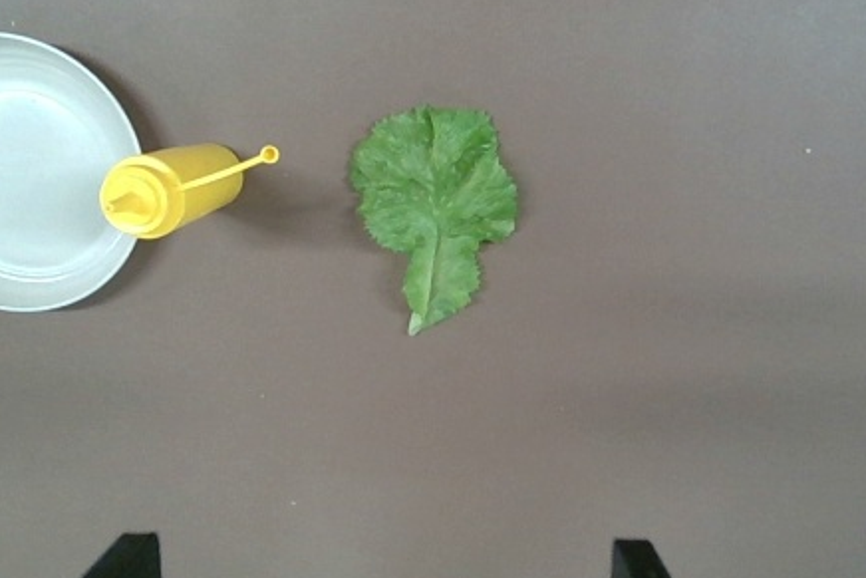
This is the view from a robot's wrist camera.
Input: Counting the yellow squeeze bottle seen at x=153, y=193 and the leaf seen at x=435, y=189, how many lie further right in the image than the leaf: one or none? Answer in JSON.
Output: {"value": "none"}
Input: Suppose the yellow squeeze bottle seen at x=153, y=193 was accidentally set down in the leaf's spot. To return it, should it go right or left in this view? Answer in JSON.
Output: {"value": "left"}
